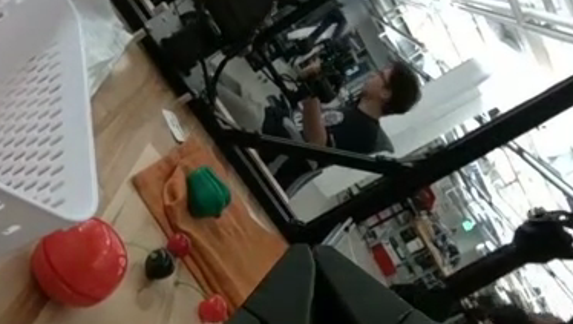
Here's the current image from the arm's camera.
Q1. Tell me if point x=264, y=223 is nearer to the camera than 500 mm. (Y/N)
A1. N.

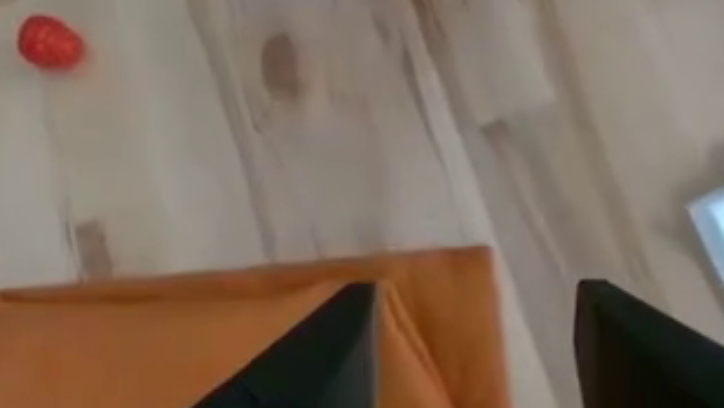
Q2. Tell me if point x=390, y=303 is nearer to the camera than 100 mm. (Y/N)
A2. N.

